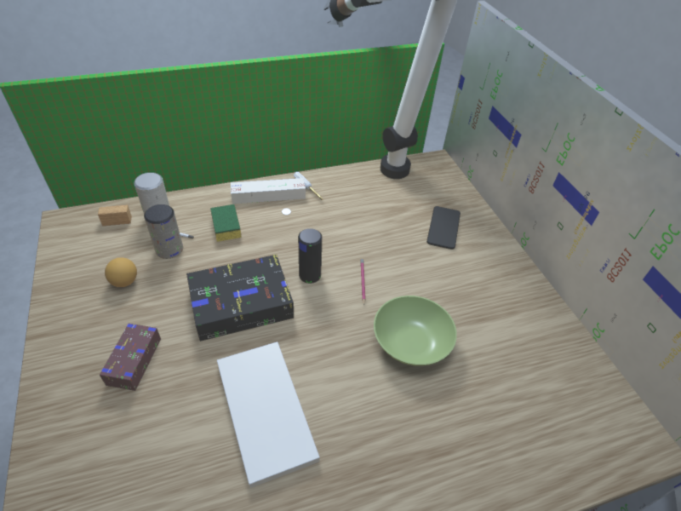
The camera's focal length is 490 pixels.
farther from camera: the box at pixel (266, 414) than the can at pixel (163, 231)?
no
How far is the spot at (241, 284) from me, looking through this camera? Measure in centimeters. Round it. Leave out the unit.
106
distance camera the block at pixel (114, 215)
Measure in centimeters. Round it. Leave out the unit.
123
What is the distance between the camera and the spot at (125, 282)? Measure in centimeters. Round it. Leave out the unit.
108
i need the depth for the spot at (298, 442)
Measure in centimeters. Round it. Leave out the unit.
87
Can you measure the can at pixel (163, 231) to the box at pixel (266, 414)? Measure in centimeters. Round it. Leave out the unit.
48
If I'm looking through this camera, how far away is the spot at (486, 95)? Measure in centimeters. Round it. Leave out the unit.
129
What's the distance to the spot at (216, 274) from the camera position? Measure in centimeters. Round it. Leave out the unit.
108
